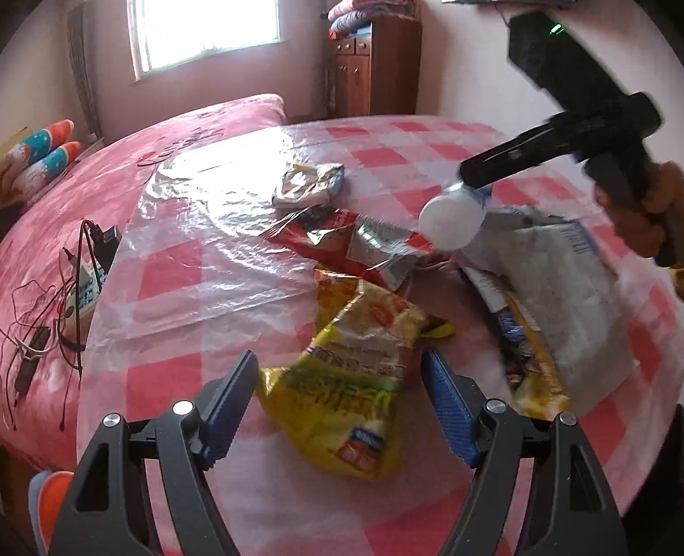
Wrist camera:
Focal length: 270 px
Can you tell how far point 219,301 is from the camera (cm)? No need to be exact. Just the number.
16
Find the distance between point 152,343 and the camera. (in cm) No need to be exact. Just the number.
14
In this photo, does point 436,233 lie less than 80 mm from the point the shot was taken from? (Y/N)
N
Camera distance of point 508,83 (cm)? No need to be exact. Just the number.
69
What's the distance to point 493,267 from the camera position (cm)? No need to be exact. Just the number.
15
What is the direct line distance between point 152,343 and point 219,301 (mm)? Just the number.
55
